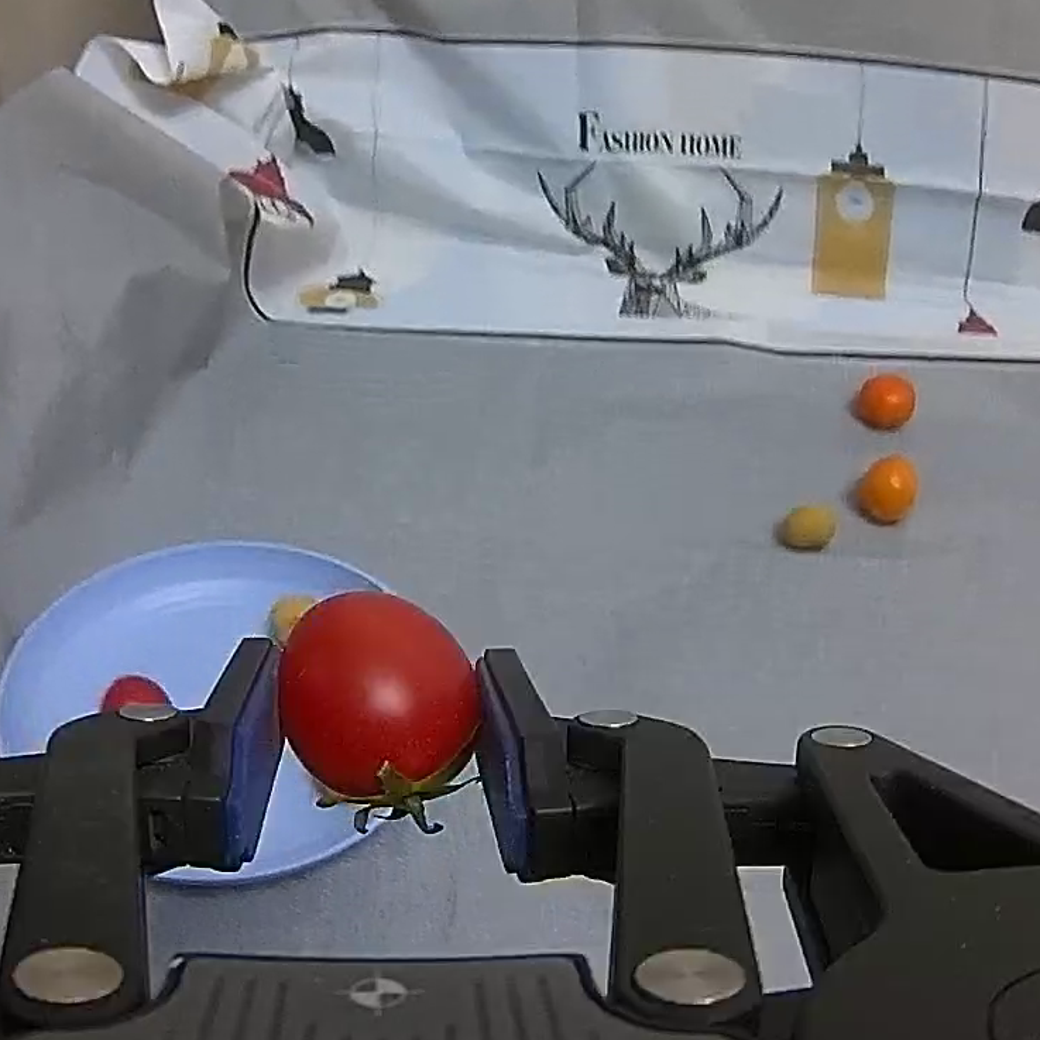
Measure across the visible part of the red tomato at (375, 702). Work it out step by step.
True span ≈ 2.7 cm
Edge pixels: (354, 806), (398, 597)
Apparent span = sqrt((398 - 354)^2 + (806 - 597)^2) = 214 px
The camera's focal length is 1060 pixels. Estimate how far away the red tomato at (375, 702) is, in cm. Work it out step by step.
Distance = focal length * true span / apparent span = 1060 * 2.7 / 214 = 13.4 cm
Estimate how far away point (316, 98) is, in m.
0.808
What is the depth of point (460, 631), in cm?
51.6
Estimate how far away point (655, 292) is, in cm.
78.2
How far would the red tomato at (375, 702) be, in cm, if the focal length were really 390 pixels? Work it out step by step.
Distance = focal length * true span / apparent span = 390 * 2.7 / 214 = 4.9 cm
